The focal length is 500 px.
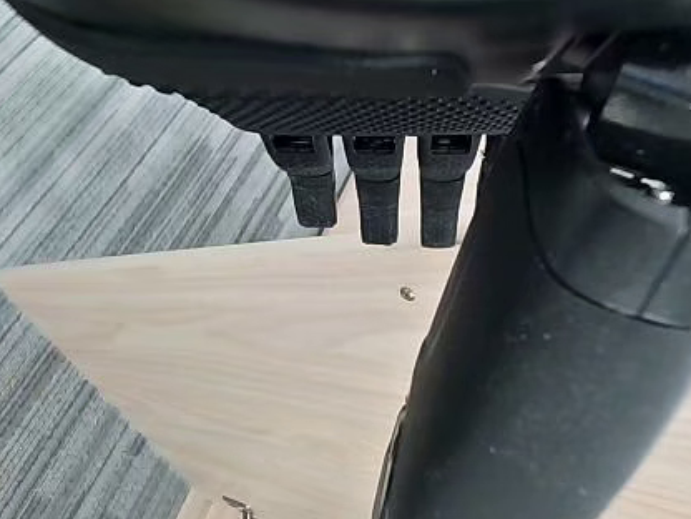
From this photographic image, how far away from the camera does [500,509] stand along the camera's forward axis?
0.070 meters

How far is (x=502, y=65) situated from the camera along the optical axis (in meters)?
0.052

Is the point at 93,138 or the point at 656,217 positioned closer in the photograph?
the point at 656,217

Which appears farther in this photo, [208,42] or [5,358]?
[5,358]

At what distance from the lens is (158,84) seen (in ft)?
0.228

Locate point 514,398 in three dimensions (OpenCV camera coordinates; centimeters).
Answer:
(2.1, 1.8, 6.2)

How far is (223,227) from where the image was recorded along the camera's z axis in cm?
85.5

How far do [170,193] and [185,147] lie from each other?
7.6 centimetres

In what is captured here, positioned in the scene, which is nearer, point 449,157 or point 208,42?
point 208,42

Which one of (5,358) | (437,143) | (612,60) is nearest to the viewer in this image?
(612,60)

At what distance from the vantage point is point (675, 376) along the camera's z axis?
53mm

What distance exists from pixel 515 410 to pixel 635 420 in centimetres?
1.4

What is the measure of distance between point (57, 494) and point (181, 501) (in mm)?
174

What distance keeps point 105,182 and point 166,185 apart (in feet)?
0.266

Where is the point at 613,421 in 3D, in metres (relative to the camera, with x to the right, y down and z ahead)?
(0.032, 0.020, 0.058)

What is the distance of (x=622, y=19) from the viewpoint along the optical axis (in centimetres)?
4.4

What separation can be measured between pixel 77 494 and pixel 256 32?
32.62 inches

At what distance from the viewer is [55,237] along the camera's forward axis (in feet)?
2.293

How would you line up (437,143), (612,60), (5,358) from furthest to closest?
(5,358), (437,143), (612,60)

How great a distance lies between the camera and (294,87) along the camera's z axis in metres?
0.063

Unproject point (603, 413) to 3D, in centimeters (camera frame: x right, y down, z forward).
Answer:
(3.1, 1.9, 5.8)

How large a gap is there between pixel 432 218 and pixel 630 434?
118mm

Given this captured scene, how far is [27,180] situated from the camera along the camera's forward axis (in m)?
0.679
